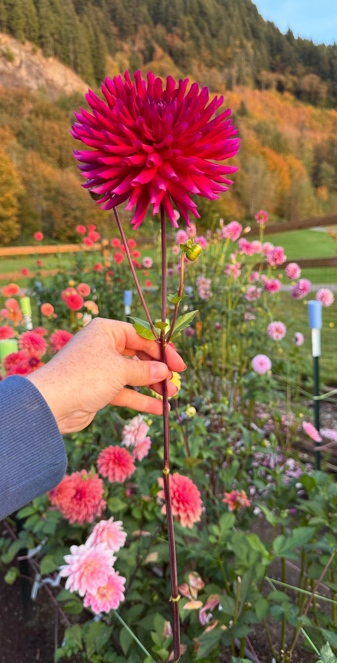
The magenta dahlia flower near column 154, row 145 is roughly 6.6 in across.
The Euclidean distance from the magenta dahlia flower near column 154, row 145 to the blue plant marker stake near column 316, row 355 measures 53.6 in.
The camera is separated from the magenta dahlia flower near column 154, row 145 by 18.1 in.
